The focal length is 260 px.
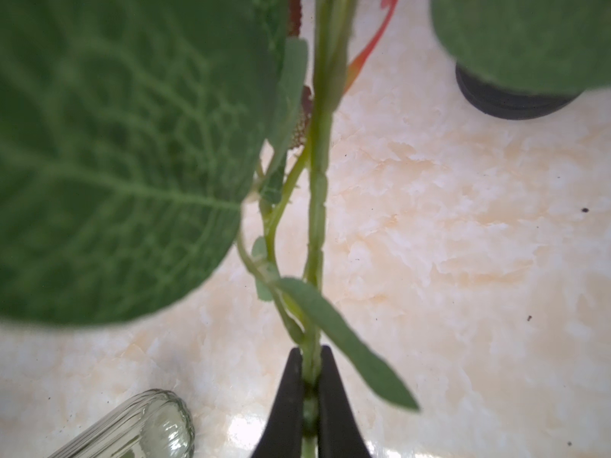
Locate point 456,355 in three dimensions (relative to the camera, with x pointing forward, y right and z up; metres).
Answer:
(0.234, 0.137, -0.106)

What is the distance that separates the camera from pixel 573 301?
0.697 feet

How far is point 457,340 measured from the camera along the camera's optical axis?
23.5 cm

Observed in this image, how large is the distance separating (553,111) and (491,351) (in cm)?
21.1

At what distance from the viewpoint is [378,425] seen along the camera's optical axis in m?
0.25

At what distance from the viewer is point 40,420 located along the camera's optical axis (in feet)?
1.28

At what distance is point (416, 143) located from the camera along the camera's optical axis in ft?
0.87

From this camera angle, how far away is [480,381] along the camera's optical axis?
0.23m

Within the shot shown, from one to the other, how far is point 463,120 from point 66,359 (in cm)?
60.1

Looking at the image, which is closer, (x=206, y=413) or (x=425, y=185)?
(x=425, y=185)

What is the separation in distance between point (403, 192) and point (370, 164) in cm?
4.5

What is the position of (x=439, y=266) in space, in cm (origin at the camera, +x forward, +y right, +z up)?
(24.6, 12.9, -3.3)

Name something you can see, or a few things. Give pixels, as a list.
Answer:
- stem (317, 221)

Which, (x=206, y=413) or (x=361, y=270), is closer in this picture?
(x=361, y=270)

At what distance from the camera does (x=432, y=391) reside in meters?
0.24

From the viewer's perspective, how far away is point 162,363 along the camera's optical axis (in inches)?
13.15

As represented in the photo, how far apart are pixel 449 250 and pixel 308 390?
0.22 meters

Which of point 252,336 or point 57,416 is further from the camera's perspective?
point 57,416
